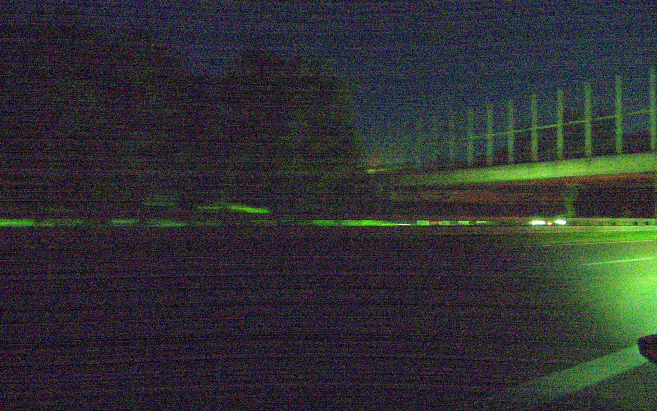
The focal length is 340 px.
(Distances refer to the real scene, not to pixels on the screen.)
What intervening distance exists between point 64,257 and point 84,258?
0.39m

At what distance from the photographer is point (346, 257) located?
9.63 metres

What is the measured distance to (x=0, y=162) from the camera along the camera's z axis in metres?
21.2

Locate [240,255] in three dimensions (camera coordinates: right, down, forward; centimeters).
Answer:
(-252, 126, 933)

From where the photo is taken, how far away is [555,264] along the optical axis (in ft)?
29.5

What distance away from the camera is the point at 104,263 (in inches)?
298

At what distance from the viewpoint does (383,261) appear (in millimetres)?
8909

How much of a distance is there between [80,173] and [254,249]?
21.7 metres

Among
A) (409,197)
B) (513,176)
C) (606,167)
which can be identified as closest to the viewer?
(606,167)

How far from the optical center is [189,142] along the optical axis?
24.4 meters

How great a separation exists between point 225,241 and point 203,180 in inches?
889

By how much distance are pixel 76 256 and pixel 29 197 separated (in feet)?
76.8

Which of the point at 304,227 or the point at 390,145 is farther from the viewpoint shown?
the point at 390,145

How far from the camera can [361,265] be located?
8116mm

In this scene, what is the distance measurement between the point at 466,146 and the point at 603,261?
28.2 meters

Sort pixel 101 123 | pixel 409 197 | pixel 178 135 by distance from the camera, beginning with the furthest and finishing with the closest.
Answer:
pixel 409 197 → pixel 178 135 → pixel 101 123

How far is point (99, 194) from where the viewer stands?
24547 millimetres

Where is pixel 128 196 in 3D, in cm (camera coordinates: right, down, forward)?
(-1528, -83, 2540)

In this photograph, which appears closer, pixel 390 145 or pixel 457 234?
pixel 457 234

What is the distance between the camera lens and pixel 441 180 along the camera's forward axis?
37.6 m

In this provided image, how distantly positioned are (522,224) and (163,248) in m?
14.8

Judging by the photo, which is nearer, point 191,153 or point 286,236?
point 286,236

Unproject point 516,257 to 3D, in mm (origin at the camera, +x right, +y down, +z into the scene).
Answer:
(5645, 1457, 10251)
